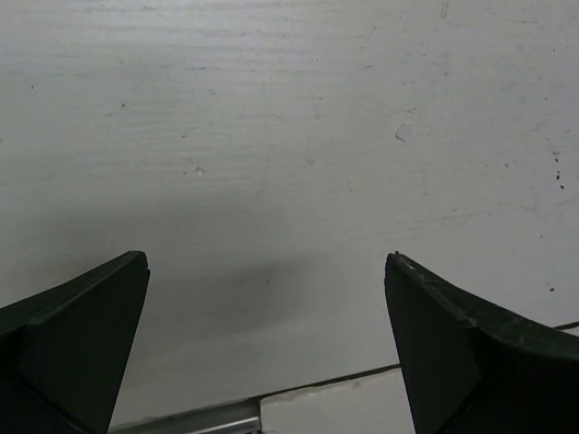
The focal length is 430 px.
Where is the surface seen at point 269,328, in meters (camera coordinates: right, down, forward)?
(-0.011, 0.060, 0.234)

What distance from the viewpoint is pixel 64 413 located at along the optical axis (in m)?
0.094

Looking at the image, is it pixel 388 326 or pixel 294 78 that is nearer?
pixel 294 78

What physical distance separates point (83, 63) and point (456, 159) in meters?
0.191

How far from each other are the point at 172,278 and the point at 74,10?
0.123 meters

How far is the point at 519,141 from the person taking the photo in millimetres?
248

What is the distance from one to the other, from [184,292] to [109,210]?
5.4 centimetres

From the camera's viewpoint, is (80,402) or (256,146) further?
(256,146)

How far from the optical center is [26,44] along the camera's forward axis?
0.163 meters

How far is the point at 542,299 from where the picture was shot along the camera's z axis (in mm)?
292

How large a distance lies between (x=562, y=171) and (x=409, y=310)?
0.201 m

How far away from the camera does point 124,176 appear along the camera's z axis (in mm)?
189

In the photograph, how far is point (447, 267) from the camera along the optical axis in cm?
25.9

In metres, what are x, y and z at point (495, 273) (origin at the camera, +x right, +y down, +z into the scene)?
(0.129, 0.035, 0.272)

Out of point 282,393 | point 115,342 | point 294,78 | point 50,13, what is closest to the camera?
point 115,342

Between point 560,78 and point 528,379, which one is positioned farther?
point 560,78

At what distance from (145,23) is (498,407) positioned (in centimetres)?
17.7

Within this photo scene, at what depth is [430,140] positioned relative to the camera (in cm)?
23.0

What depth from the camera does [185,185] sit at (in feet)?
0.649

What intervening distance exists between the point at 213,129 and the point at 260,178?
32 mm

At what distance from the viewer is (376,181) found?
22.8 cm

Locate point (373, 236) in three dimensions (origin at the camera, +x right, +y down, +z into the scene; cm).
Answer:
(4.6, 1.0, 23.7)

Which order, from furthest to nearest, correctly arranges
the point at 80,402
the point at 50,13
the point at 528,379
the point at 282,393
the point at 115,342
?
the point at 282,393, the point at 50,13, the point at 115,342, the point at 80,402, the point at 528,379
